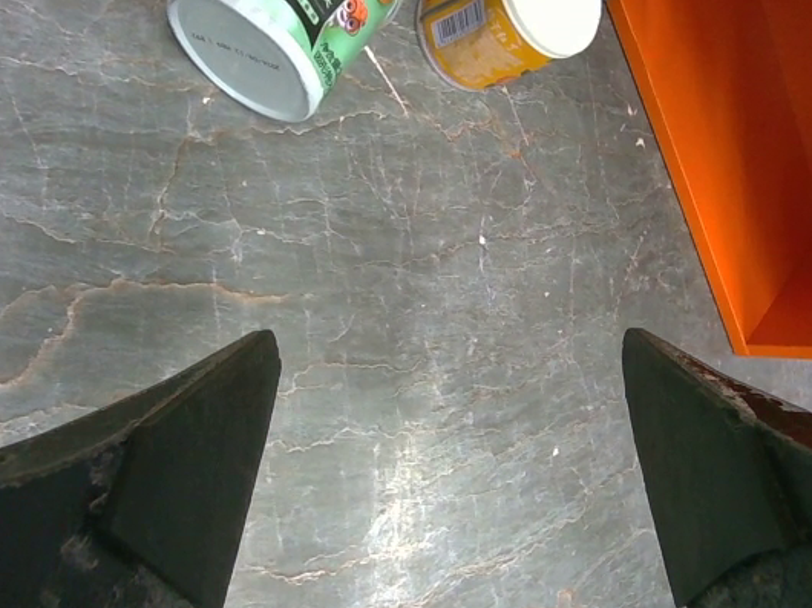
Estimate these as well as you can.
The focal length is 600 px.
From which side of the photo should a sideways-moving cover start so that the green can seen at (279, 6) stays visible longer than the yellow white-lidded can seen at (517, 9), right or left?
Right
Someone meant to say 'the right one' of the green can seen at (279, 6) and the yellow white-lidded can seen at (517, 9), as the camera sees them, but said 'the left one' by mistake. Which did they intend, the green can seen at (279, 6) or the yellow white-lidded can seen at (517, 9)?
The yellow white-lidded can
